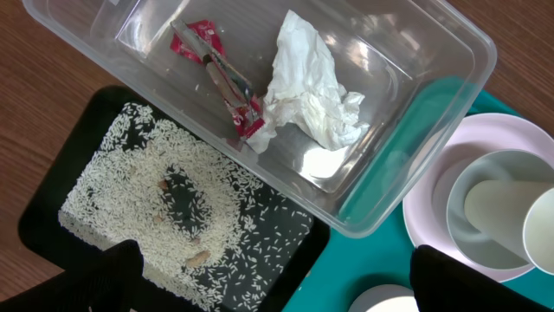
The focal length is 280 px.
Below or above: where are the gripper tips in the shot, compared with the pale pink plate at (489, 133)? Below
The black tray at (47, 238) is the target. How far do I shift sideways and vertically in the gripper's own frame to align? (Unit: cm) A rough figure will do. Left: 26 cm; down: 15 cm
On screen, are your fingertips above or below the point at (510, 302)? Above
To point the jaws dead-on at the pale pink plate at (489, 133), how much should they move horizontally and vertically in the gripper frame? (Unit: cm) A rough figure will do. Right: 23 cm; down: 4 cm
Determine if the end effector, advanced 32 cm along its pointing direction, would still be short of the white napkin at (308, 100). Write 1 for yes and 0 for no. 0
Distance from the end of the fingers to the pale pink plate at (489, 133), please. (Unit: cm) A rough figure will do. 32 cm
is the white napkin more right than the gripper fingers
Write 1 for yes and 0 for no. 1
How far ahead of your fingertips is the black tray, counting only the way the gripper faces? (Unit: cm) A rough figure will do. 17 cm
